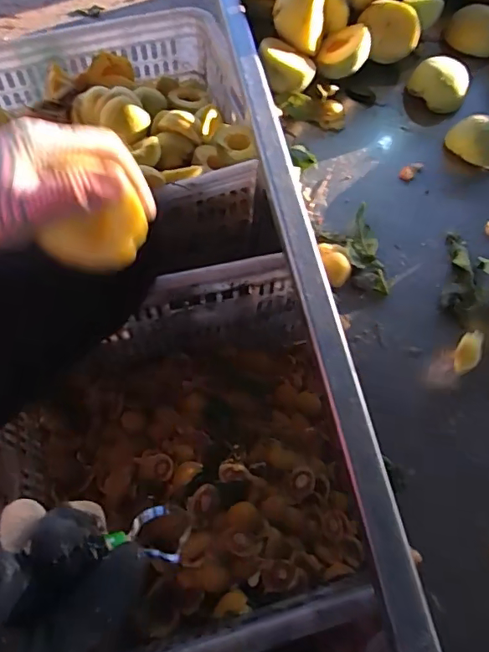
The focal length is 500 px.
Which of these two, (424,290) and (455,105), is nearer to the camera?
(424,290)

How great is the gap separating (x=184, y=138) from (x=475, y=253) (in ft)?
1.40

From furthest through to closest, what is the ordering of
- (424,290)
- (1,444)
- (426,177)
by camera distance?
(1,444), (426,177), (424,290)

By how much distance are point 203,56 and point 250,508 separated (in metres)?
0.72

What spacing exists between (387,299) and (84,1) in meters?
1.21

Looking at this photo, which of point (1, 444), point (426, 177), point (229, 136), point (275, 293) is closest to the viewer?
point (426, 177)

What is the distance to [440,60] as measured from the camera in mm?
505

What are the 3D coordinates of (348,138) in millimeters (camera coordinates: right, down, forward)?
(105, -188, 491)

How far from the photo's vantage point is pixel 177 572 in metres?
0.53

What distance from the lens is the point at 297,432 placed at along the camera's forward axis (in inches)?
26.10

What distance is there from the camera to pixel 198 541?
1.758 feet

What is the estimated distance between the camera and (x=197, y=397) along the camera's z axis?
65.6cm

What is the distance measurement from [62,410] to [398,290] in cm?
46.6

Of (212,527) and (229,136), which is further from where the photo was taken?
(229,136)

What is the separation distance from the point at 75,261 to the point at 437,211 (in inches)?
12.78

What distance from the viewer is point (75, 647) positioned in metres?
0.23

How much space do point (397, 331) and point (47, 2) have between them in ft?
4.16

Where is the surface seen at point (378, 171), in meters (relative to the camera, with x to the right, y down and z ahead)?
(0.129, -0.149, 0.474)

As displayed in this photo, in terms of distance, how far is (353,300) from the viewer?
412 millimetres

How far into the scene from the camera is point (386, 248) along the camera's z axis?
43.5cm

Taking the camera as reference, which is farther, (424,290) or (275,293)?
(275,293)

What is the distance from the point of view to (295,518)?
0.58 metres

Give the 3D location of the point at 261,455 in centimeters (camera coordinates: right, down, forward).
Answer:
(2.1, 15.6, 60.8)
